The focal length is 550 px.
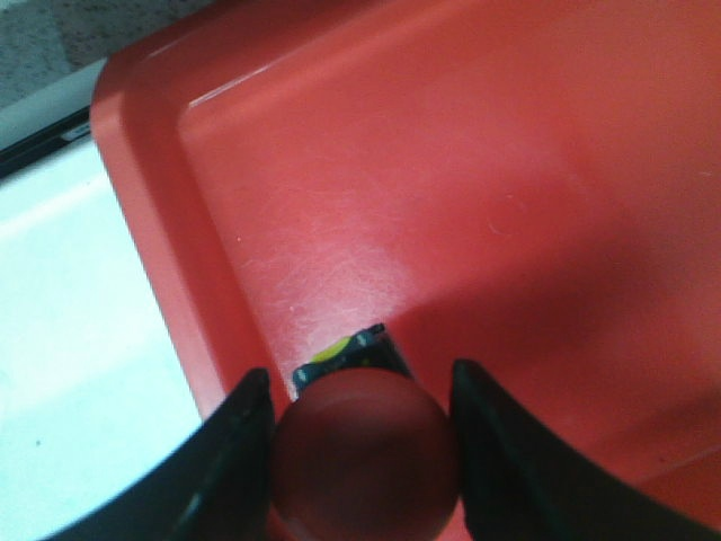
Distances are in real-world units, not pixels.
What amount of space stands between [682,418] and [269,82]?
21.2 centimetres

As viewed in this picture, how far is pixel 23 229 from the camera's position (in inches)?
10.24

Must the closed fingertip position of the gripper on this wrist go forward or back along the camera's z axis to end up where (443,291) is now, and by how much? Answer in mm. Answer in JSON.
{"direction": "forward", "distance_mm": 110}

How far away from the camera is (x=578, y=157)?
22.4 cm

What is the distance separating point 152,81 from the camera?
0.749 ft

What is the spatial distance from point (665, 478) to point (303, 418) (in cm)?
16.4

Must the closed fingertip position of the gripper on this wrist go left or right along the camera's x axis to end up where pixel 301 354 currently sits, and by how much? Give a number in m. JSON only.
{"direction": "left", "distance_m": 0.026}

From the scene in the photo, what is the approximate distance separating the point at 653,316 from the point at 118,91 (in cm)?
22.6

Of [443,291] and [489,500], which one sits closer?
[489,500]

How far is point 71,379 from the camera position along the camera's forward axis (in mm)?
247

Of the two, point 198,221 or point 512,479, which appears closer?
point 512,479

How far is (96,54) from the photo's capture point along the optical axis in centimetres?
19.3

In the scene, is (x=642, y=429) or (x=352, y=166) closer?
(x=642, y=429)

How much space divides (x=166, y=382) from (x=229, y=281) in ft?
0.173

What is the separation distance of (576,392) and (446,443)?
5.19 inches

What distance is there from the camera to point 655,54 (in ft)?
0.733

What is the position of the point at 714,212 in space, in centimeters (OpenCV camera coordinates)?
(13.6, -1.7, 21.2)

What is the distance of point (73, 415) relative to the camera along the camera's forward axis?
0.805 feet

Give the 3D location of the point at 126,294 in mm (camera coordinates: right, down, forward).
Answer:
(-103, 17, 248)

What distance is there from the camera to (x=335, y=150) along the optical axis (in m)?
0.241

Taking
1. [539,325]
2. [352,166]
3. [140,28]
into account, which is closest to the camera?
[140,28]

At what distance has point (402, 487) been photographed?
96 millimetres

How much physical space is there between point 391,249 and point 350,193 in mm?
30

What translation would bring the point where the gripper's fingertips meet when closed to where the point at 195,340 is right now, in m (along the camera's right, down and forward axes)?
(-0.064, 0.000, 0.093)

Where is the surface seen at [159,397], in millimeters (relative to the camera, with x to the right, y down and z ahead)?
(-85, 60, 240)

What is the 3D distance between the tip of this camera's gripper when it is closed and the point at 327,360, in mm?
15

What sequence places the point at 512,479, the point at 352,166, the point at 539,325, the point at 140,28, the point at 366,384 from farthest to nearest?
1. the point at 352,166
2. the point at 539,325
3. the point at 140,28
4. the point at 366,384
5. the point at 512,479
